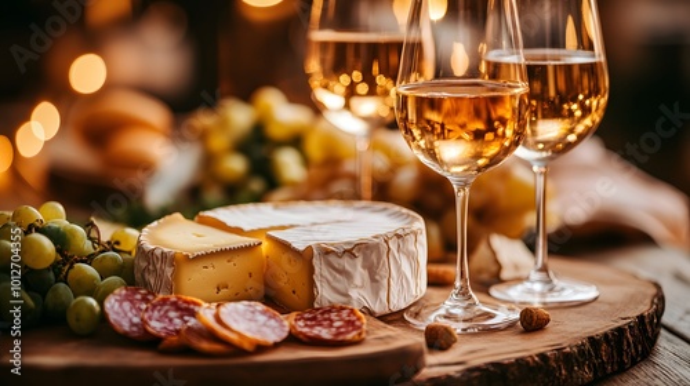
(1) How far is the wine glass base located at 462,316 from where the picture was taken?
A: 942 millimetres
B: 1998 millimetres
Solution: A
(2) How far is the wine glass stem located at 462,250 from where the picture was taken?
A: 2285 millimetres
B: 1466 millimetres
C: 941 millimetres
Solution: C
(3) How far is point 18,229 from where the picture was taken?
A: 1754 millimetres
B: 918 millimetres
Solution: B
